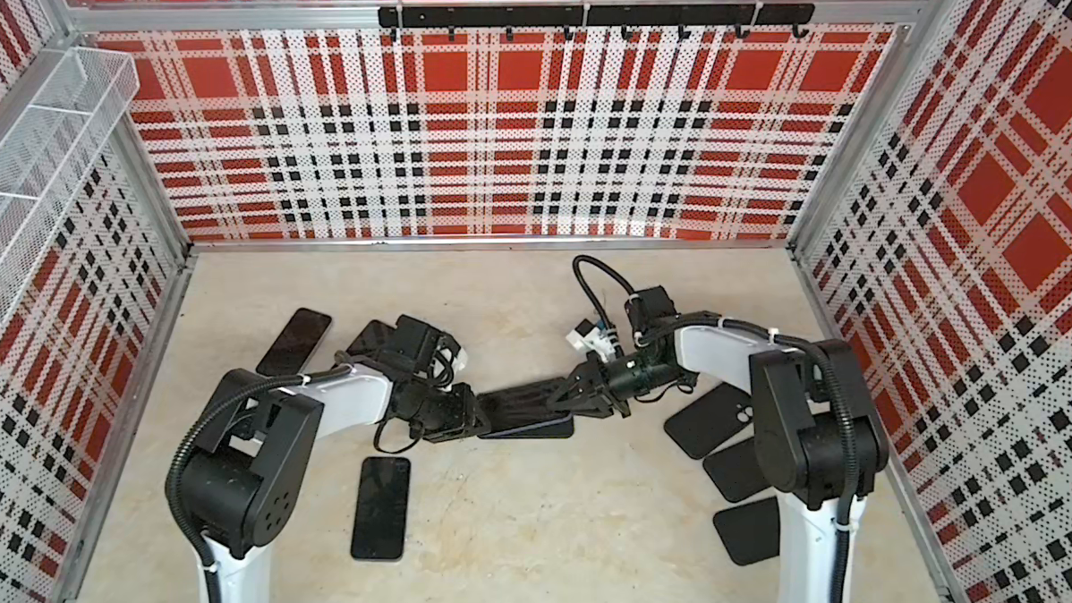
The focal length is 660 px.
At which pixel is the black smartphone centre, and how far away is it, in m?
(378, 533), 0.883 m
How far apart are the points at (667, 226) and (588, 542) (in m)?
0.654
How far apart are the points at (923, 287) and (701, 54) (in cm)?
47.1
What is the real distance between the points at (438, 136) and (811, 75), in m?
0.588
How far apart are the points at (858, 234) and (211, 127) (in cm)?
109.6
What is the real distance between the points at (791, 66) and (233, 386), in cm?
93.3
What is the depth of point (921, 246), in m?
0.953
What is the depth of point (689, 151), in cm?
113.5
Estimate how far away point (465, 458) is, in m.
0.956
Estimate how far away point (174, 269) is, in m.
1.262
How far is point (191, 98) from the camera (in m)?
1.036
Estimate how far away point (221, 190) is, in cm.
118.5
